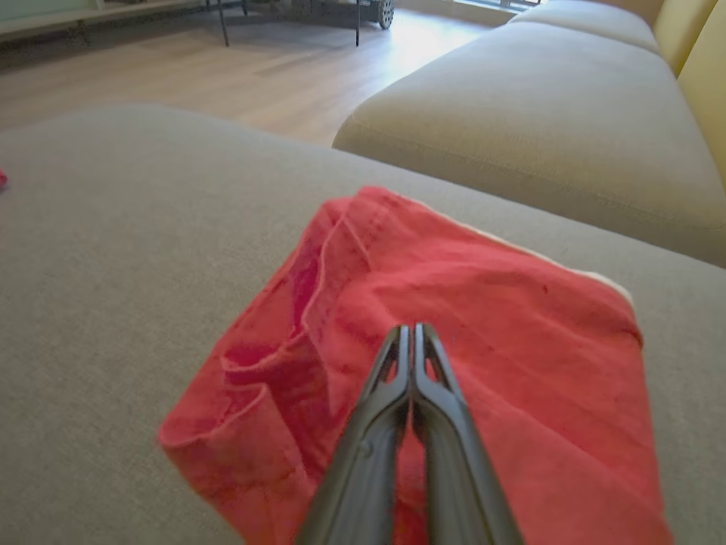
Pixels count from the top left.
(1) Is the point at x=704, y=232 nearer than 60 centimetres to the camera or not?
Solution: yes
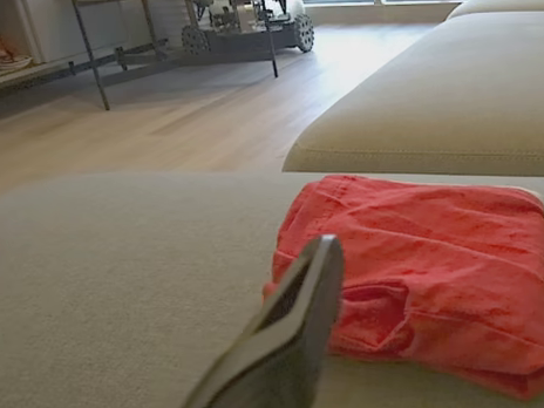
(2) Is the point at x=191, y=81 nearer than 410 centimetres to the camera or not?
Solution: yes
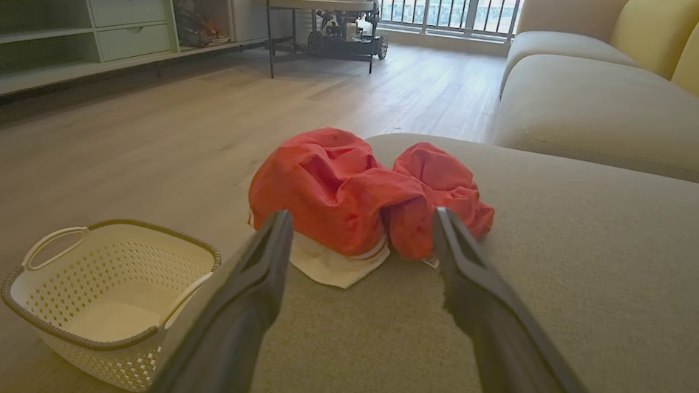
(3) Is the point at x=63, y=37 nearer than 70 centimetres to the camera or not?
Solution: no
